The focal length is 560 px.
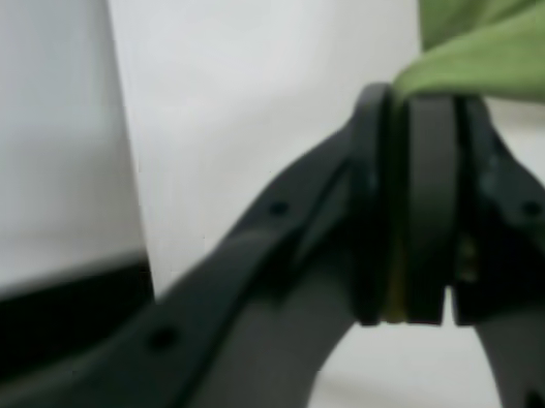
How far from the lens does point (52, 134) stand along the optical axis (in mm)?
505

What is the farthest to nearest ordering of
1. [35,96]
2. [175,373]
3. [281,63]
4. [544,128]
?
[35,96] > [281,63] > [544,128] > [175,373]

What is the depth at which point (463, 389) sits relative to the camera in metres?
0.266

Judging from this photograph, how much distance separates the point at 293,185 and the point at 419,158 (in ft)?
0.069

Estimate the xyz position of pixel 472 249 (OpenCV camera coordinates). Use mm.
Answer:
(34, 8, 92)

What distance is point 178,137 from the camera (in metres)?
0.364

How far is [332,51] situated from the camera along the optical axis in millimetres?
290

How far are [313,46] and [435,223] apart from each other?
226 millimetres

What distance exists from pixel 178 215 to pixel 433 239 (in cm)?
29.1

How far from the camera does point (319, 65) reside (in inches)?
11.63

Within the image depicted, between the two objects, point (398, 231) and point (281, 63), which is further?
point (281, 63)

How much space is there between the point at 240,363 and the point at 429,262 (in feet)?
0.120

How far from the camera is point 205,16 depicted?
0.343 meters

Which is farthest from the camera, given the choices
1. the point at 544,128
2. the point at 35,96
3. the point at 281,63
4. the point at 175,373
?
the point at 35,96

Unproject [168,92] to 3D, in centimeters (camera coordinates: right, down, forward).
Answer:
(-6.2, -6.9, 36.8)

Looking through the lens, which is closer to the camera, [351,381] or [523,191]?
[523,191]

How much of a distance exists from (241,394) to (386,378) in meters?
0.246

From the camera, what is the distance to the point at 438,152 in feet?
0.292

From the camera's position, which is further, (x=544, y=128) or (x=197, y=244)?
(x=197, y=244)

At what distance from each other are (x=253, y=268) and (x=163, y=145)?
306 millimetres

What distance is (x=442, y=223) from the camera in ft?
0.289

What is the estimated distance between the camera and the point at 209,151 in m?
0.349

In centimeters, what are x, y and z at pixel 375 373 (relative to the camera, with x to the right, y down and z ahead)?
(5.6, 9.0, 30.5)
